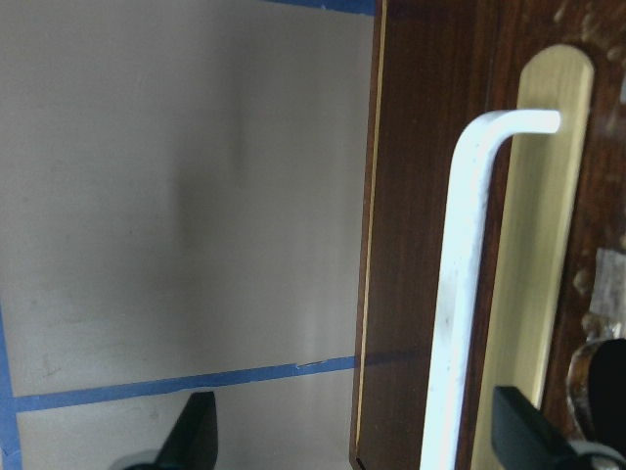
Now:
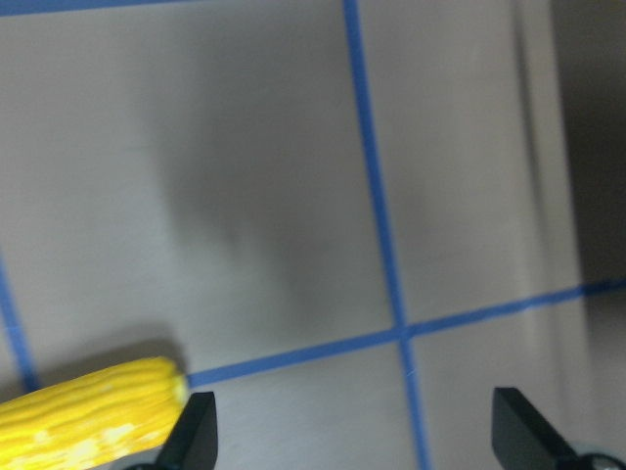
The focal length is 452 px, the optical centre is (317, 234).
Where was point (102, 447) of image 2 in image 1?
out of view
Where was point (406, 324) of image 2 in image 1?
[15, 397]
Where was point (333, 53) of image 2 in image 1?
out of view
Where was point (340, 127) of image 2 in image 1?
out of view
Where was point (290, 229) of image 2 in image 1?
out of view
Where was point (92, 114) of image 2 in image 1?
out of view
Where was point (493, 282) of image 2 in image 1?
[142, 358]
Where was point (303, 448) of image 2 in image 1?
out of view
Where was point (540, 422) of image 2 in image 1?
on the gripper
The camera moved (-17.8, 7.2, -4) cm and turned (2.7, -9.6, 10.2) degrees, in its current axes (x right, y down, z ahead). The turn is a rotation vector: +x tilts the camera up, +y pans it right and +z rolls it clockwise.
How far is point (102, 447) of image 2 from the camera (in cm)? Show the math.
Same point in image 1: out of view, so can't triangulate
Depth ≈ 25.4 cm
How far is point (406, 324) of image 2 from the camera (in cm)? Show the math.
Same point in image 1: (15, 397)
Lens distortion: small
Corrected for the turn = (15, 397) rotated by (-2.7, 9.6, -10.2) degrees = (141, 448)
Parallax in x = 141 − 406 = -265 px
Pixels from centre = 141 − 317 = -176 px
Depth = (focal length × move right − pixels from centre × move ahead) / parallax = (452 × (-17.8) − (-176) × (-4)) / (-265) = (-8045.6 − 704) / (-265) = -8749.6 / (-265) = 33.0 cm
